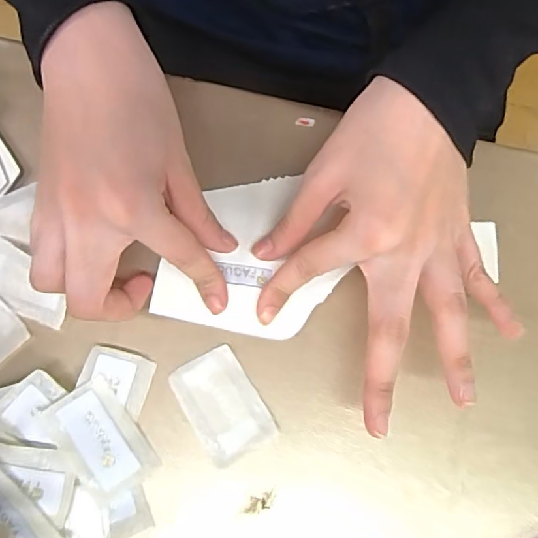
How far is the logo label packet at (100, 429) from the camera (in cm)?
25.3
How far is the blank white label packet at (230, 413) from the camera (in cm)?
26.4
